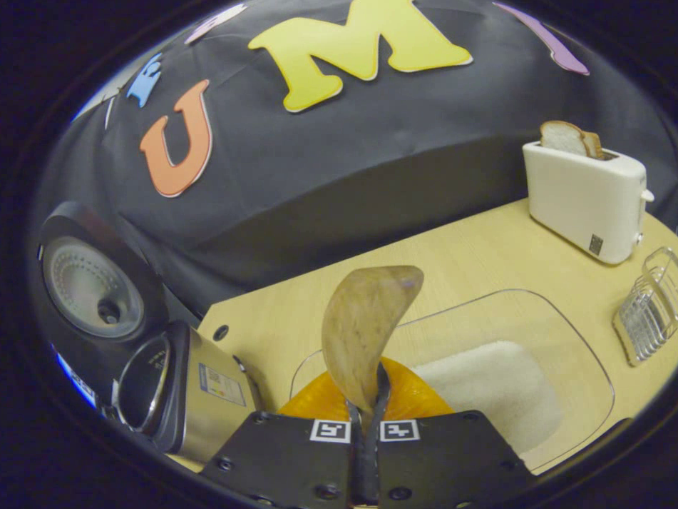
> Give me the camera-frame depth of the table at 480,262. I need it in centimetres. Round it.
Around 32 cm.
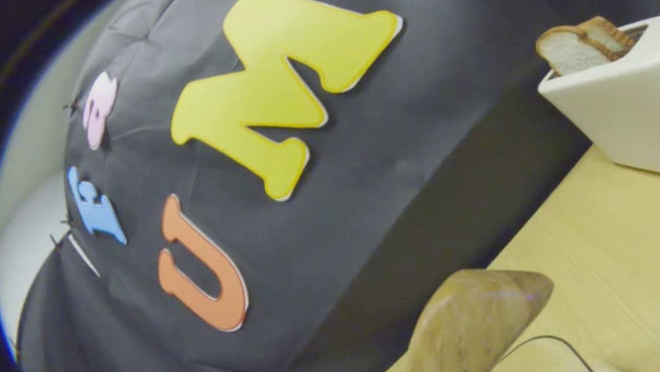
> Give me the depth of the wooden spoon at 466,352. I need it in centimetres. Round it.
Around 7 cm.
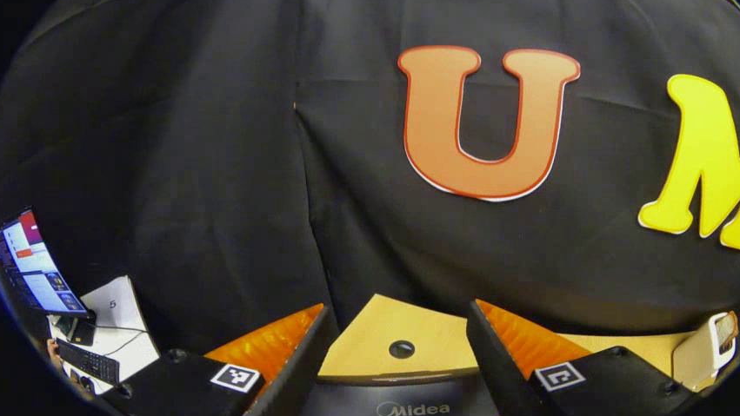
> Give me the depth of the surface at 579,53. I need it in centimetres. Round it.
Around 25 cm.
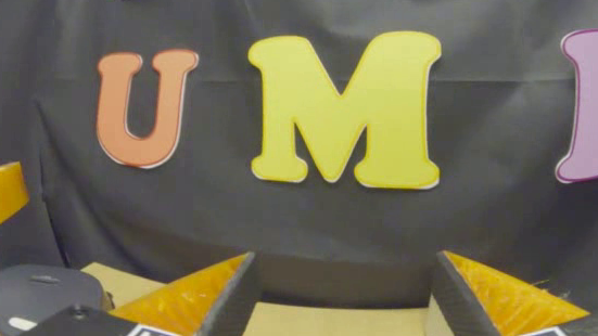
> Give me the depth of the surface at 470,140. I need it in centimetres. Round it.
Around 54 cm.
